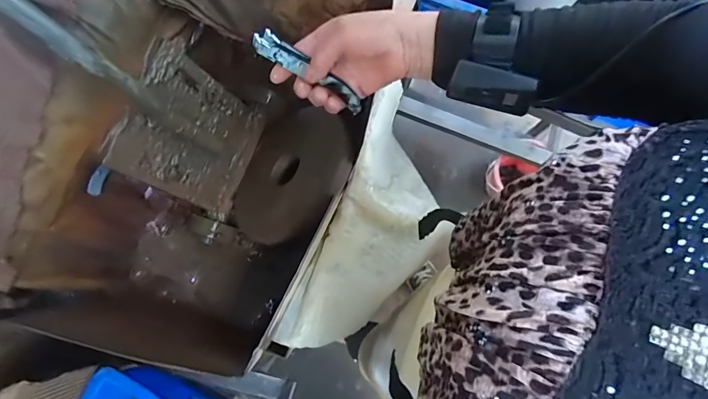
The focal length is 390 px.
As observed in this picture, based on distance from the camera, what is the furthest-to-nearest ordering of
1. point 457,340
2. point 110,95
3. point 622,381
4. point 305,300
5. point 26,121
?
point 305,300, point 110,95, point 26,121, point 457,340, point 622,381

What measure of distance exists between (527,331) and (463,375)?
4.0cm

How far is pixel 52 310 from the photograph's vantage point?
0.385 meters

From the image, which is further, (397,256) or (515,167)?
(515,167)

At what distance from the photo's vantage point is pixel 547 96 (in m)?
0.319

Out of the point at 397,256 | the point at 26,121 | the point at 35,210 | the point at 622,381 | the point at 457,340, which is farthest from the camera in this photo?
the point at 397,256

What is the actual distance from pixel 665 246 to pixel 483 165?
1.118 meters

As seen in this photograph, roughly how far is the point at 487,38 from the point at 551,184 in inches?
6.57

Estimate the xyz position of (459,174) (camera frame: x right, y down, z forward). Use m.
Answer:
(0.349, -0.082, 1.274)

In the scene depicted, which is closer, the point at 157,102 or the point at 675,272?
the point at 675,272

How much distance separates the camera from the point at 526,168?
1.252 meters

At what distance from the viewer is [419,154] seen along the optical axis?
49.89 inches

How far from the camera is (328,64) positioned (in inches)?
14.32

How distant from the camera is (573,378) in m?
0.172

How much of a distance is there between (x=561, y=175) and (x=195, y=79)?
1.336ft

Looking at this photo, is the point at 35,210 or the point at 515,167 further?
the point at 515,167

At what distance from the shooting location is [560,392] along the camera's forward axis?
173 millimetres

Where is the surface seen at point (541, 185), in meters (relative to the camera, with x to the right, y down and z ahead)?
(0.113, -0.008, 0.233)

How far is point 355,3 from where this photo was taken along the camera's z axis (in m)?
0.459

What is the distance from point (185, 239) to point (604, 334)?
529mm

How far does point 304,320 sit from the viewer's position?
47.2cm

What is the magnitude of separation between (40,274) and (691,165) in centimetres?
51.8

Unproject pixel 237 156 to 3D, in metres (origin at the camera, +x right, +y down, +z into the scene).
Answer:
(-0.161, -0.060, 0.532)
